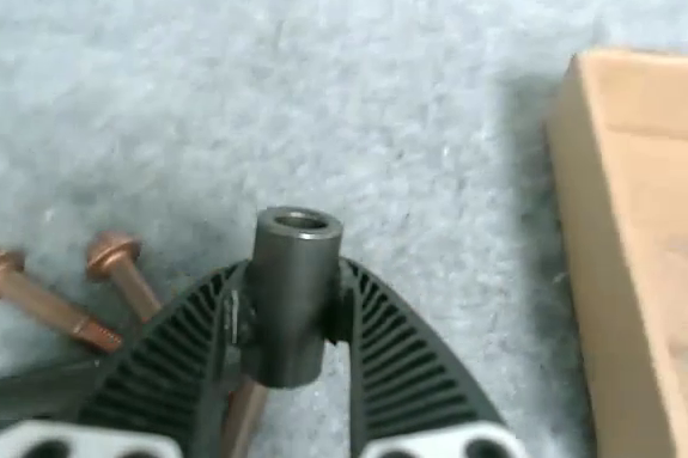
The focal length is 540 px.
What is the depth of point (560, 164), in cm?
21.8
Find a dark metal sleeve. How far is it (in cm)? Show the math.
Location: (293, 269)
Edges: (273, 386), (303, 209)
Span in pixels = sqrt((303 - 273)**2 + (386 - 209)**2) = 180 px
Physical span ~ 4.0 cm
Distance = focal length * physical span / span in pixels = 540 * 4.0 / 180 = 12.0 cm
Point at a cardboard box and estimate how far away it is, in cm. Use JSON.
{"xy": [628, 309], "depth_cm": 15.3}
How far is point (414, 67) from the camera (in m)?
0.261
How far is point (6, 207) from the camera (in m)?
0.205
